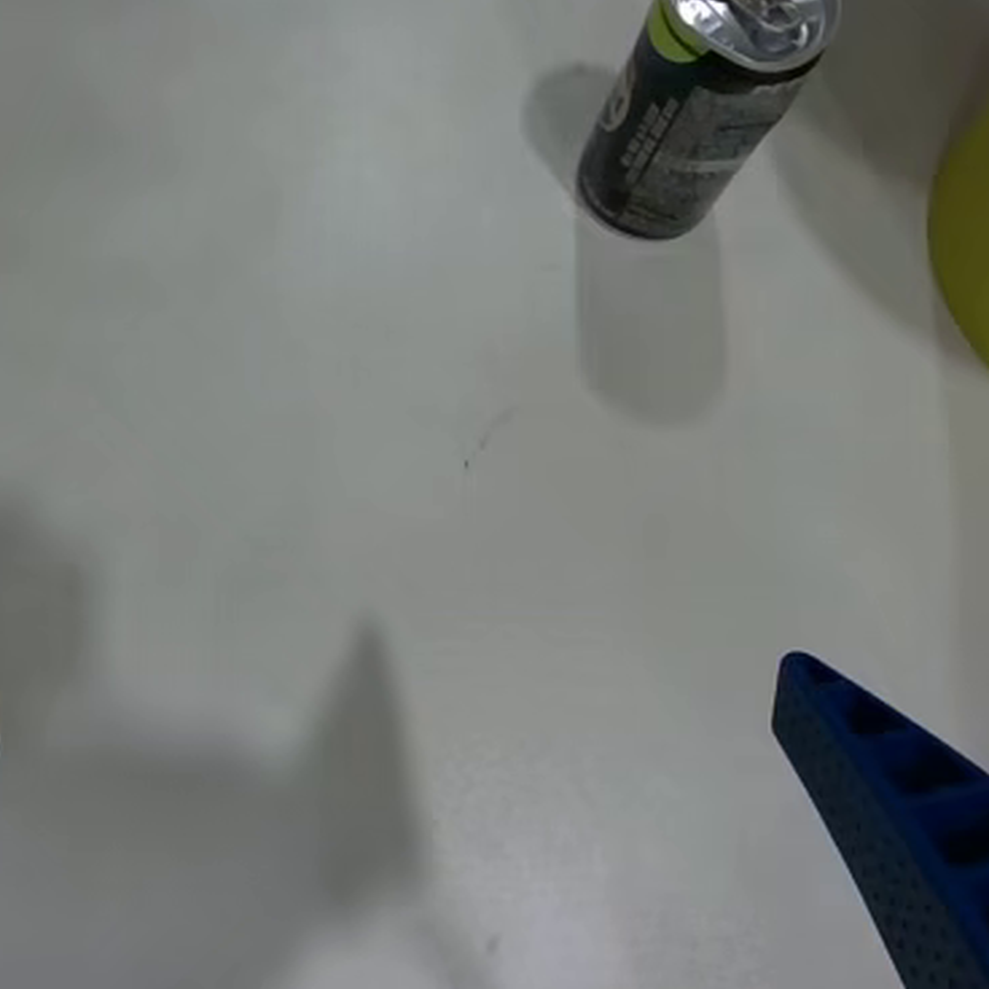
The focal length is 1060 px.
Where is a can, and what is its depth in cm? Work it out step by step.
Position in the image: (726, 33)
Endpoints: (635, 45), (773, 124)
Size in the image = sqrt((773 - 635)^2 + (124 - 45)^2) = 159 px
Physical size ≈ 4.9 cm
Depth = focal length * physical size / size in the image = 1060 * 4.9 / 159 = 32.7 cm
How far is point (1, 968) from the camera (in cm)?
28.4
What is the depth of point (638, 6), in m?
0.428
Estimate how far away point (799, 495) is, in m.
0.360
